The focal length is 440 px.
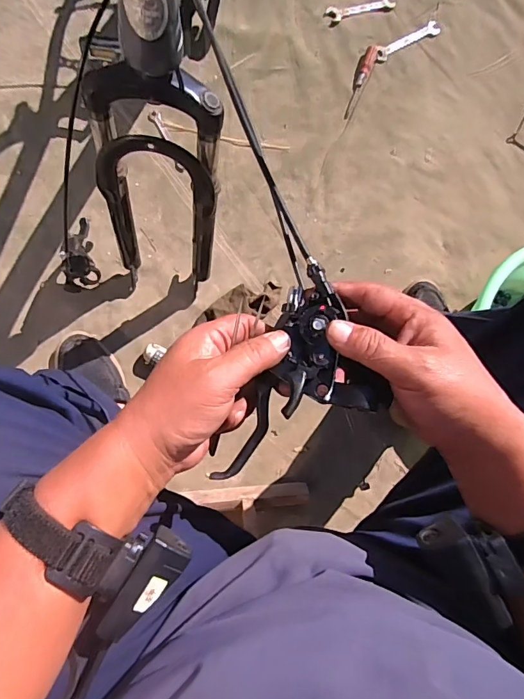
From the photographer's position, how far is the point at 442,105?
89.3cm

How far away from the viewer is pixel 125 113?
78.8 centimetres

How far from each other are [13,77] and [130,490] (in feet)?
2.610

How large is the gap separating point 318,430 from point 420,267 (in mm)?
367

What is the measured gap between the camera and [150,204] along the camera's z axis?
0.787 meters

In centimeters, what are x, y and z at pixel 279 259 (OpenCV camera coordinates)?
(3.1, -16.4, 81.7)

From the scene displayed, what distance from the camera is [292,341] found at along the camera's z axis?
0.308m

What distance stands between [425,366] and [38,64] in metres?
0.846

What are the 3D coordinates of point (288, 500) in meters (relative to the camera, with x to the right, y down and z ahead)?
(0.044, 0.252, 0.736)

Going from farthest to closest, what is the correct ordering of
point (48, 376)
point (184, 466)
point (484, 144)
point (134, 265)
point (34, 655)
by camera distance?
point (484, 144) → point (134, 265) → point (48, 376) → point (184, 466) → point (34, 655)

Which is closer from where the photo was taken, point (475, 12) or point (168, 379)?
point (168, 379)

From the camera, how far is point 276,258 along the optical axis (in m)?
0.816

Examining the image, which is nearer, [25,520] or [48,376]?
[25,520]

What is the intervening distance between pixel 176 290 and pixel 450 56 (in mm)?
722

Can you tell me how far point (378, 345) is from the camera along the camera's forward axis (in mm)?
279

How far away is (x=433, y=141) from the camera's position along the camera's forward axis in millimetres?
881

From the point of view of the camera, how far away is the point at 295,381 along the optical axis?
294 millimetres

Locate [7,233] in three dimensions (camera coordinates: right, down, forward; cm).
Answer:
(-42.4, -19.2, 74.0)

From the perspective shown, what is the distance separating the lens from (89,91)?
0.452 m

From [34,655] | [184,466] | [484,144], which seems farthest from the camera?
[484,144]

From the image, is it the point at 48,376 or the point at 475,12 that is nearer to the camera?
the point at 48,376

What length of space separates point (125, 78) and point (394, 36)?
2.258 feet

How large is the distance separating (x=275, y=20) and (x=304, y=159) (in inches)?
10.24
